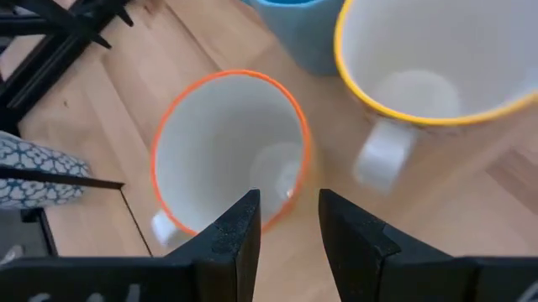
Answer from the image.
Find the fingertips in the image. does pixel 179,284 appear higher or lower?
Lower.
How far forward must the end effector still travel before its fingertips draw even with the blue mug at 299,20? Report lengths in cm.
7.9 centimetres.
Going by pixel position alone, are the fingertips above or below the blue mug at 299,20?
Below.
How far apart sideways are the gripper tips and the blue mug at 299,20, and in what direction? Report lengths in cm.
0.8 centimetres right.
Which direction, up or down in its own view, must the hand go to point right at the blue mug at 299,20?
Up.
